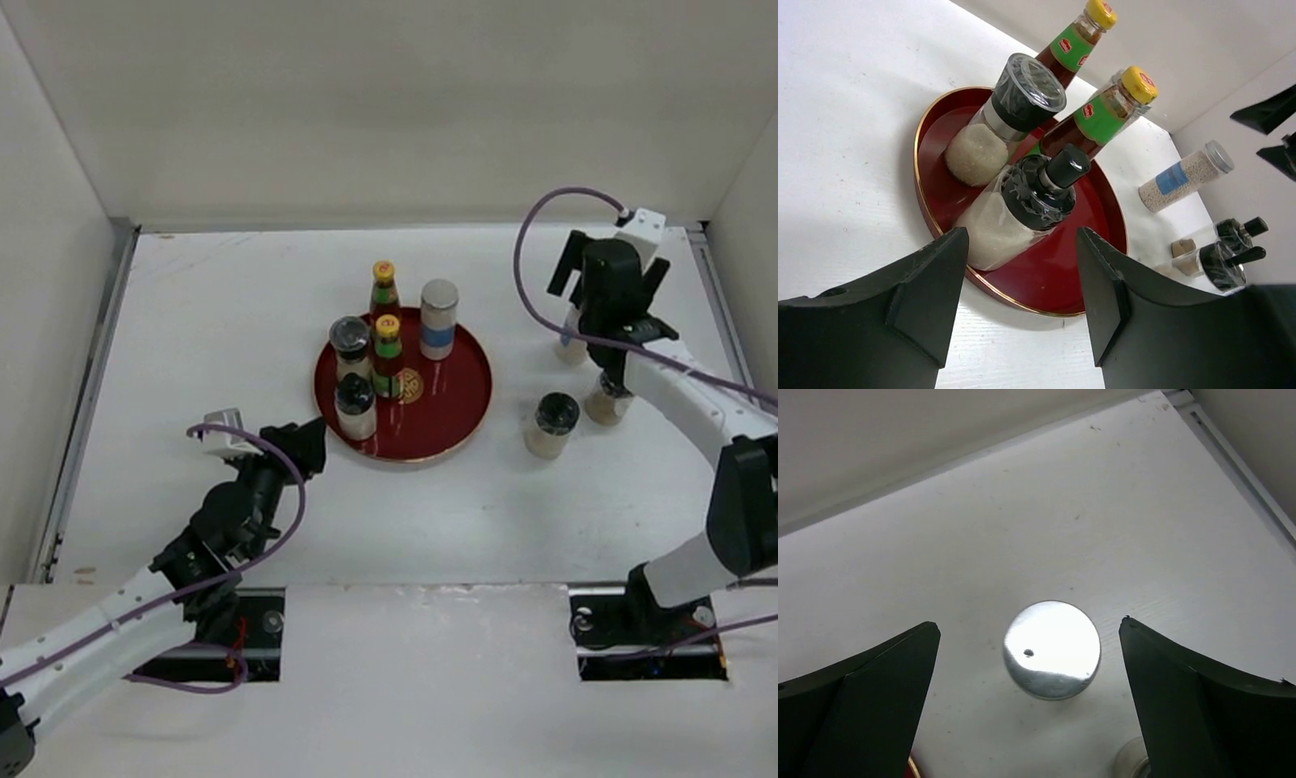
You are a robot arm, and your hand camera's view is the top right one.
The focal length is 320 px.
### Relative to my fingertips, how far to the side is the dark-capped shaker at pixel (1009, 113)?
Left by 0.014 metres

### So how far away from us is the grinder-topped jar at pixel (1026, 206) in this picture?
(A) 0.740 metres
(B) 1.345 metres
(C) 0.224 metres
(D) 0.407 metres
(C) 0.224 metres

